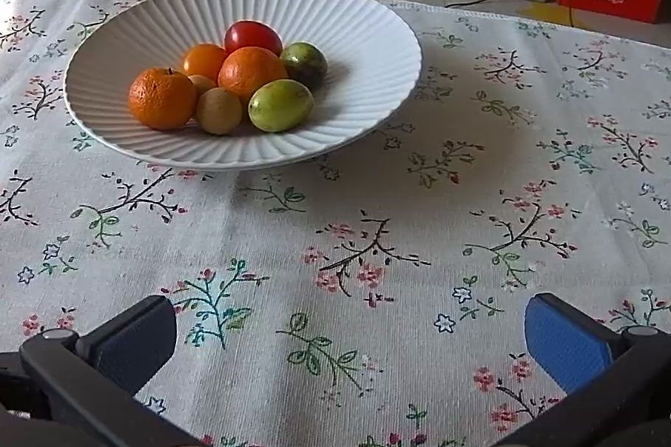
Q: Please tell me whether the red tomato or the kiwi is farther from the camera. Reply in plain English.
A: Ranking the red tomato and the kiwi by depth, the farther comes out as the red tomato.
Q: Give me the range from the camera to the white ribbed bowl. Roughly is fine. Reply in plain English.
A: In this image, the depth of the white ribbed bowl is roughly 32 centimetres.
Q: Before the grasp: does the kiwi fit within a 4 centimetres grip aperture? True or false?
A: true
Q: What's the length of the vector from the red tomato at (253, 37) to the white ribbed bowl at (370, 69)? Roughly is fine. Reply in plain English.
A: A string stretched from the red tomato to the white ribbed bowl would measure 7 centimetres.
